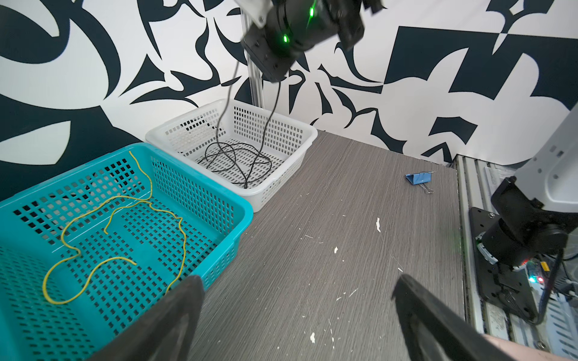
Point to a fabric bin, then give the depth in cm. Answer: This image doesn't seem to have a fabric bin in it.
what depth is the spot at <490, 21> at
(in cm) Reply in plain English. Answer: Roughly 43.2 centimetres.
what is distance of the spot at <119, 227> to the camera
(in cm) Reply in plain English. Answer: Depth: 40.3 centimetres.
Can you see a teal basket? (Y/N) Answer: Y
